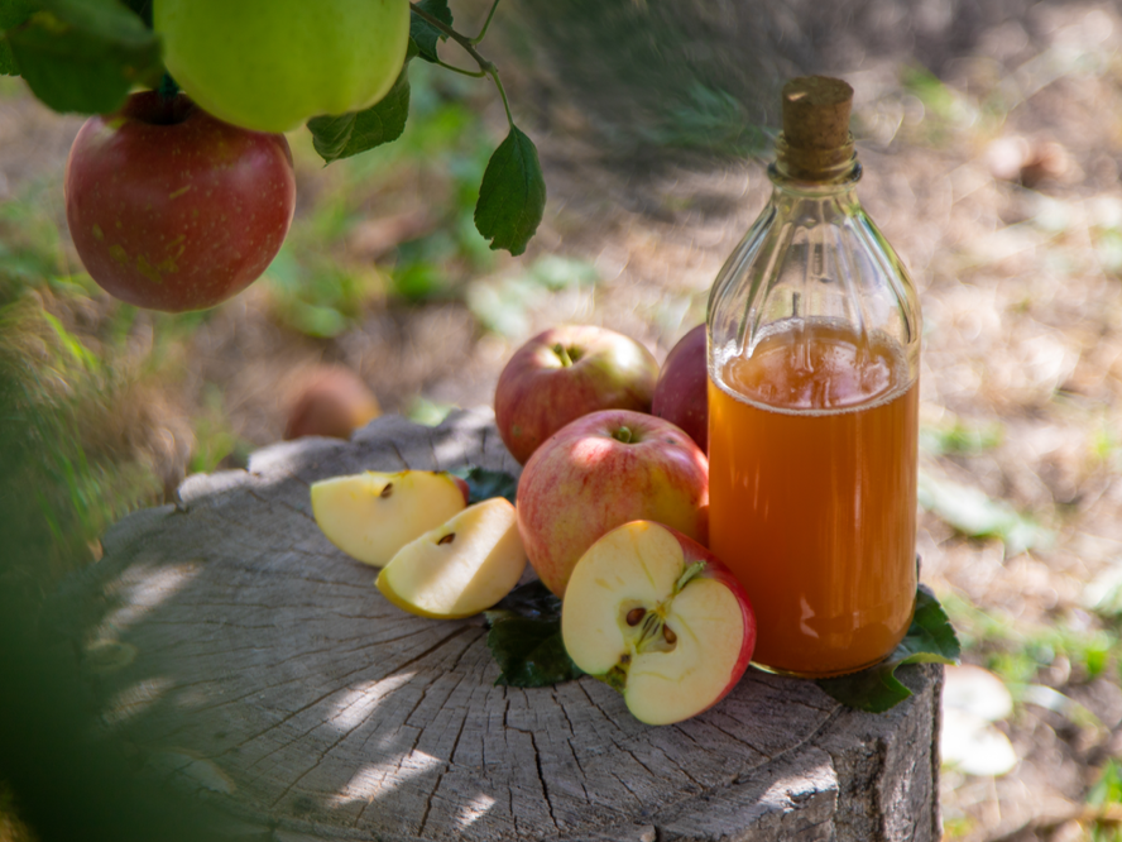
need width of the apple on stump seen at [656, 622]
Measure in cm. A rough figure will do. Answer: About 8 cm
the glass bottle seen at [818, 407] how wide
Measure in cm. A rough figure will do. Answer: About 8 cm
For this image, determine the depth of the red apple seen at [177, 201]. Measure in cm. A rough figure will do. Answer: About 50 cm
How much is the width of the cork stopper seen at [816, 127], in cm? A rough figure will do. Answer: About 2 cm
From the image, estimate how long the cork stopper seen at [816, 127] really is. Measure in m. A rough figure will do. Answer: About 0.04 m
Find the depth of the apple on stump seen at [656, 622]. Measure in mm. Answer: About 668 mm
